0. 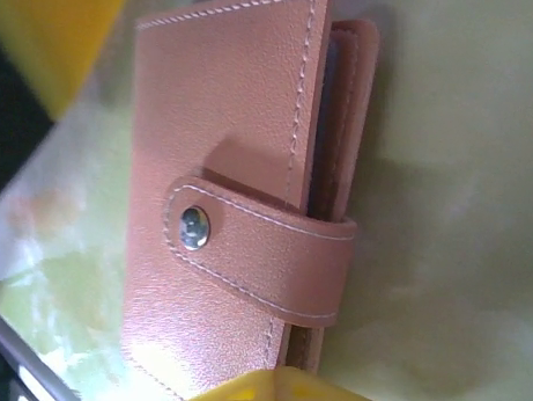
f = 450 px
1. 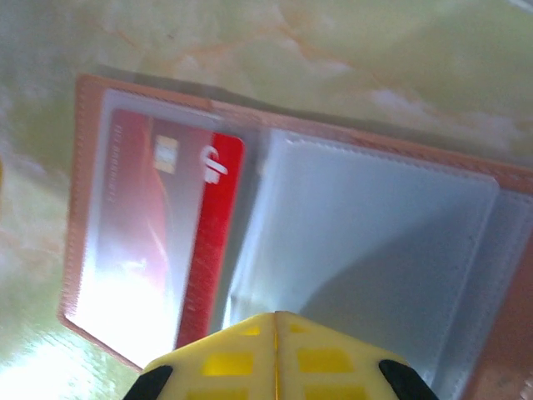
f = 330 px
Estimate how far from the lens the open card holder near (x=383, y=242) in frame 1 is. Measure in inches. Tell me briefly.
It's about 3.4 inches away.

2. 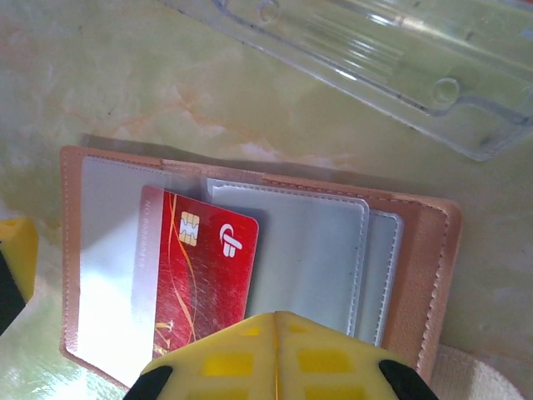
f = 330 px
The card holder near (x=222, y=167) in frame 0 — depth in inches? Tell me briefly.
4.2 inches or so.

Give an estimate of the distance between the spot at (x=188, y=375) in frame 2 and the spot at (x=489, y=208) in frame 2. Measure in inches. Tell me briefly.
Just about 3.3 inches.

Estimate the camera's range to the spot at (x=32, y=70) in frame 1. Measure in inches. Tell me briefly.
Maybe 5.4 inches.

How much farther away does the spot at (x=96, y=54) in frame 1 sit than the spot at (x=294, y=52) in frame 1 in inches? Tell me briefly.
1.2 inches behind.

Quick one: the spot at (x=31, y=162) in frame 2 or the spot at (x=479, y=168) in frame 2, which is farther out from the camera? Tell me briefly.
The spot at (x=31, y=162) in frame 2 is the more distant one.

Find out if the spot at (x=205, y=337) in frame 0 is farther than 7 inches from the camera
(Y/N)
N

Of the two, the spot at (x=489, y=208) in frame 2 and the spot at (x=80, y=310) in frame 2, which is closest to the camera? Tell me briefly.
The spot at (x=489, y=208) in frame 2 is closer.

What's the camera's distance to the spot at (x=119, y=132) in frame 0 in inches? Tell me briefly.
Maybe 6.6 inches.

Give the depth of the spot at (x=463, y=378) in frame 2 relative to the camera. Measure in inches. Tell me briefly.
It's roughly 3.6 inches from the lens.

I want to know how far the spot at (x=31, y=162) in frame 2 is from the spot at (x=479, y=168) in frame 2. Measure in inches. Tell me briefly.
8.0 inches or so.

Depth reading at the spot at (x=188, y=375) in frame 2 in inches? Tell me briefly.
It's roughly 2.4 inches from the lens.

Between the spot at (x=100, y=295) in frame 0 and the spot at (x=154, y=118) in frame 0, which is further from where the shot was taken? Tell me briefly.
The more distant is the spot at (x=100, y=295) in frame 0.

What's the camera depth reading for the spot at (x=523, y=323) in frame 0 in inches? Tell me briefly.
It's 3.3 inches away.

